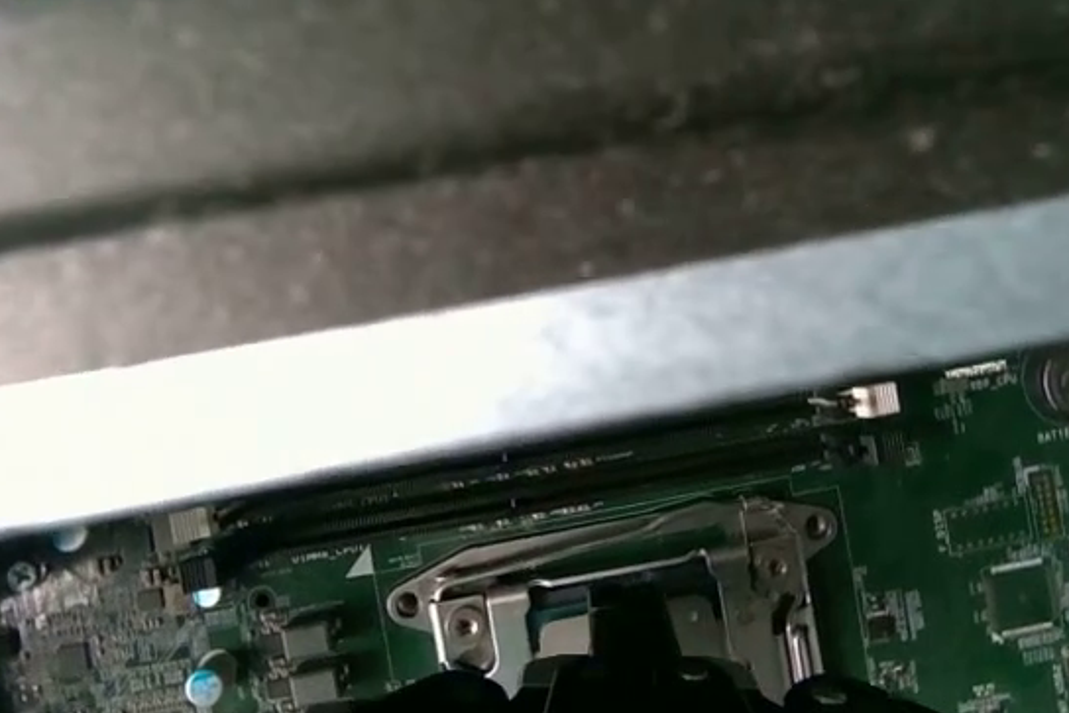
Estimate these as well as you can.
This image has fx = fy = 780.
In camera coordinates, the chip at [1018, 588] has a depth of 18.0cm.
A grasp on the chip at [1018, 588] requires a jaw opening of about 1.7cm.
